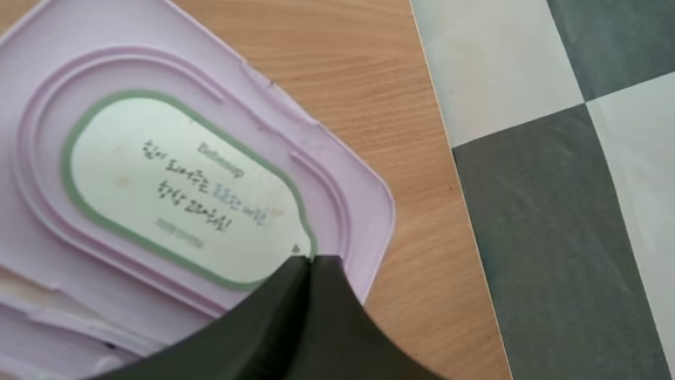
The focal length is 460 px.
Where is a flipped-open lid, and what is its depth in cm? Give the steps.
Pixel: (176, 190)
Endpoints: (77, 299), (258, 73)
Apparent span = √((258 - 77)² + (299 - 73)²) = 290 px
Real span ≈ 11.6 cm
Depth = focal length · real span / apparent span = 460 · 11.6 / 290 = 18.4 cm
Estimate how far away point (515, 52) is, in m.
0.263
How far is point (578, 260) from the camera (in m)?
0.244
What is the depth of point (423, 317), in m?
0.236
